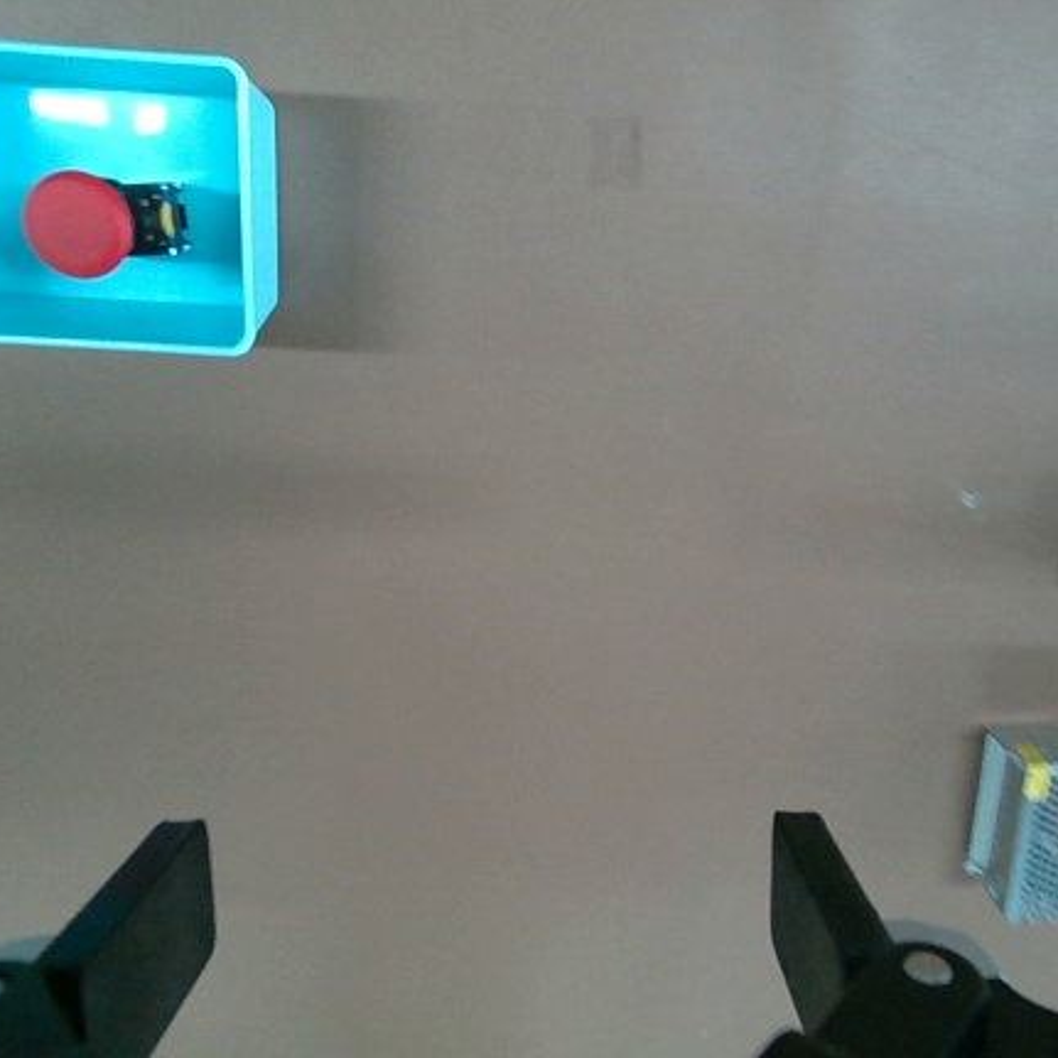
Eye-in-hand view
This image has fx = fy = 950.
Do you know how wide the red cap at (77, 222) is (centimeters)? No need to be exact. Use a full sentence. The red cap at (77, 222) is approximately 4 cm in width.
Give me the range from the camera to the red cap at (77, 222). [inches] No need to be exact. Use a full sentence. Seen from the camera, the red cap at (77, 222) lies at a depth of 14 in.
